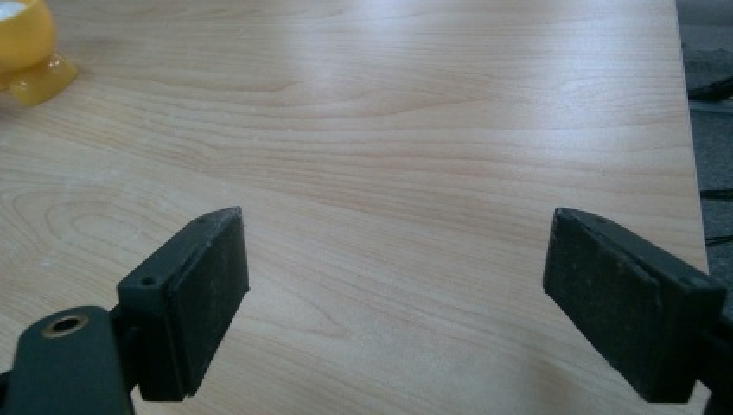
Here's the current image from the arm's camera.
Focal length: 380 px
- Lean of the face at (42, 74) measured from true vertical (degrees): 7
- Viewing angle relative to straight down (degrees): 41
